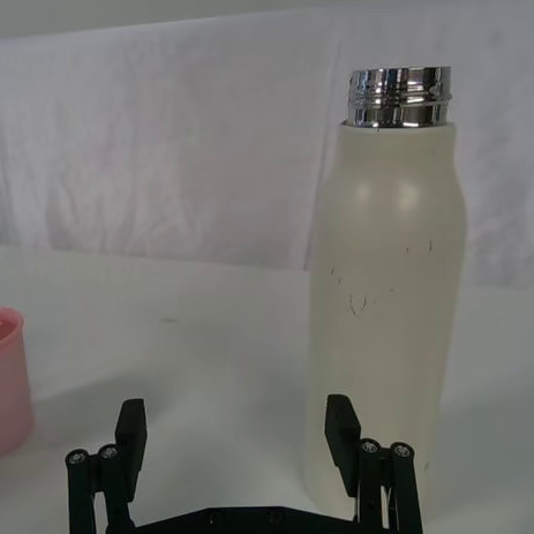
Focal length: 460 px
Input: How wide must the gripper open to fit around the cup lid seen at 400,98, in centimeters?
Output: 2.4
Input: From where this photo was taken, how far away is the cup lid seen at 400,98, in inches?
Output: 7.3
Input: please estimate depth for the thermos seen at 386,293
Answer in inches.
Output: 7.8
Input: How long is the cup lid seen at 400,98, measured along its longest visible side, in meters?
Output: 0.040
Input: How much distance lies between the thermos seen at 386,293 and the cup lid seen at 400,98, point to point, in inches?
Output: 3.2
